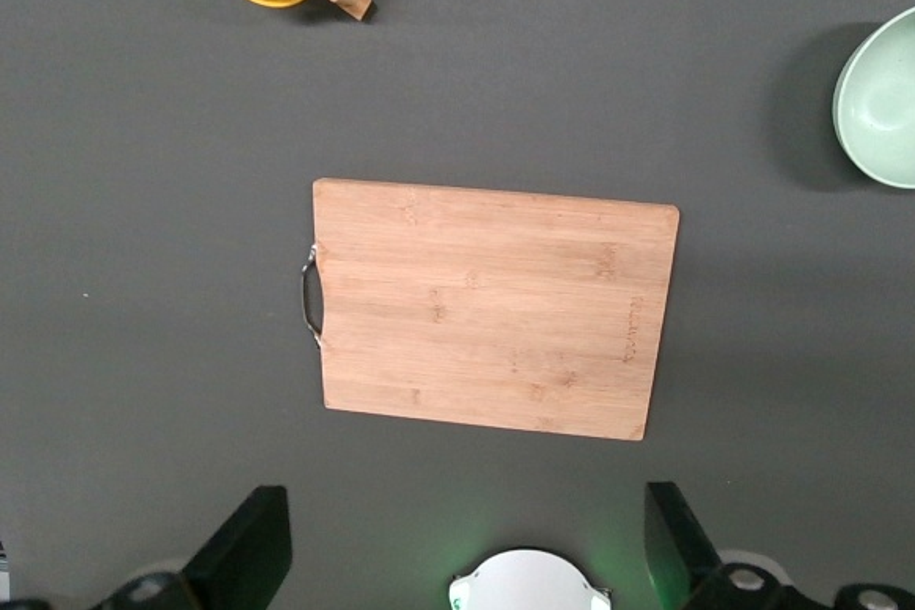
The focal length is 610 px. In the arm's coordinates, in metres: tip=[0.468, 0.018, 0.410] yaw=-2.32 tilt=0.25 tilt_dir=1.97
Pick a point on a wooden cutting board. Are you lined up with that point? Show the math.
Wooden cutting board: at (483, 308)
Going straight down, the gripper lands at: (543, 220)
Offset right in the picture ~ -0.056 m
Offset up in the picture ~ -0.085 m
Picture right, in the arm's axes = (cos(yaw), sin(yaw)) = (cos(-2.32), sin(-2.32)) = (-0.681, -0.732)
Picture up, in the arm's axes = (-sin(yaw), cos(yaw)) = (0.732, -0.681)
Move = offset right * picture right + offset up * picture up = -0.056 * (-0.681, -0.732) + (-0.085) * (0.732, -0.681) = (-0.024, 0.099) m
New position = tip + move = (0.468, 0.018) + (-0.024, 0.099) = (0.444, 0.117) m
Distance to move = sqrt((-0.024)**2 + 0.099**2) = 0.102 m
Lined up (within 0.02 m)? 0.102 >= 0.02, so no
